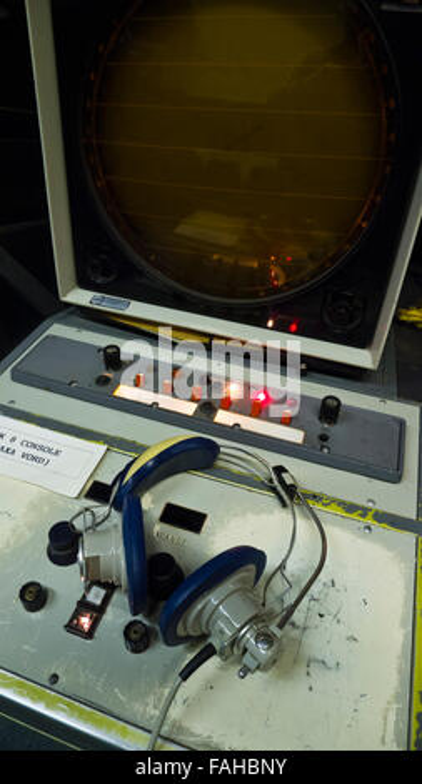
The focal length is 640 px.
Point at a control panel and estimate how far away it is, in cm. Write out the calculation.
Position in the image: (219, 406)
Edge pixels: (25, 356), (402, 449)
Size in pixels = sqrt((402 - 25)^2 + (449 - 356)^2) = 388 px
Actual size: about 45.3 cm
Depth = focal length * actual size / size in pixels = 640 * 45.3 / 388 = 74.7 cm
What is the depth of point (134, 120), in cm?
69.9
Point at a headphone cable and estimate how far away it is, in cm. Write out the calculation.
Position in the image: (175, 688)
Edge pixels: (147, 749), (209, 643)
Size in pixels = sqrt((209 - 147)^2 + (749 - 643)^2) = 123 px
Actual size: about 9.8 cm
Depth = focal length * actual size / size in pixels = 640 * 9.8 / 123 = 51.0 cm
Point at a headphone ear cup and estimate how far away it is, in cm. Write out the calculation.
Position in the image: (135, 554)
Edge pixels: (130, 494), (137, 614)
Size in pixels = sqrt((137 - 130)^2 + (614 - 494)^2) = 120 px
Actual size: about 9.6 cm
Depth = focal length * actual size / size in pixels = 640 * 9.6 / 120 = 51.2 cm
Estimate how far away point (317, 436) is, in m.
0.711
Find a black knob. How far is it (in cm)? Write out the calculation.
Position in the image: (164, 576)
Edge pixels: (160, 601), (165, 552)
Size in pixels = sqrt((165 - 160)^2 + (601 - 552)^2) = 49 px
Actual size: about 4.2 cm
Depth = focal length * actual size / size in pixels = 640 * 4.2 / 49 = 54.9 cm
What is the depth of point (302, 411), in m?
0.742
